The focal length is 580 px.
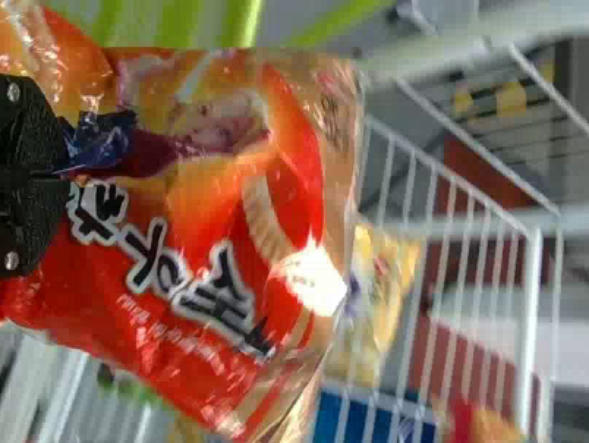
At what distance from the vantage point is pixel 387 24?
1936 mm

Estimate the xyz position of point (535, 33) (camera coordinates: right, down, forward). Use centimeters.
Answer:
(11.5, -9.1, 27.6)

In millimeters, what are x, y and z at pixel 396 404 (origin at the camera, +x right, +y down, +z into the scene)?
(74, 134, 442)

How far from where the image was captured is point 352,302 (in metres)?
0.574

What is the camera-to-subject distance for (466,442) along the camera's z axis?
385 millimetres

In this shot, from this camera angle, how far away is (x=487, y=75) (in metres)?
2.001

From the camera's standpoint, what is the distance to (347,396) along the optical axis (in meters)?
0.474

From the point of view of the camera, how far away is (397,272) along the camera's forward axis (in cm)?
59.2

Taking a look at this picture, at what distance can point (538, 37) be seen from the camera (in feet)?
0.915

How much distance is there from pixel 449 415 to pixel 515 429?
4.1cm

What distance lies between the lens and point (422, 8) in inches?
76.89

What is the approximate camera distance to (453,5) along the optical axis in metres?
2.077

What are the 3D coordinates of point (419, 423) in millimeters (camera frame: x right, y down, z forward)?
(93, 150, 451)
